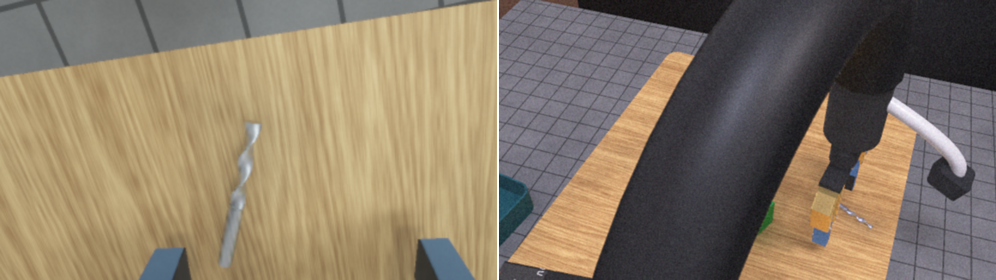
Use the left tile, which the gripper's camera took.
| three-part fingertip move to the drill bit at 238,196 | left: 0.02 meters; up: 0.01 meters; forward: 0.02 meters |
